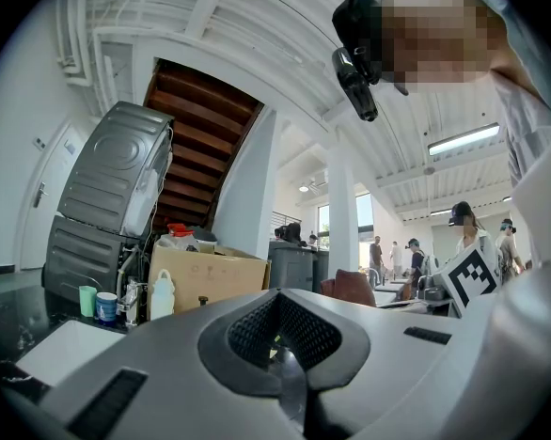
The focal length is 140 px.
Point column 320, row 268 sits 5.0 ft from the camera.
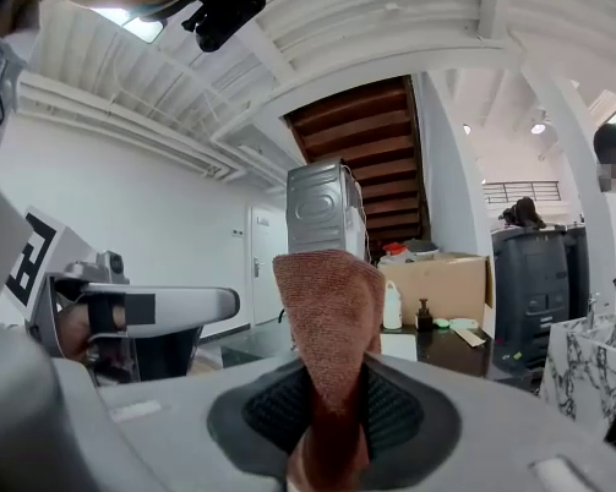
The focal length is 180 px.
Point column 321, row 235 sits 4.4 ft from the camera.
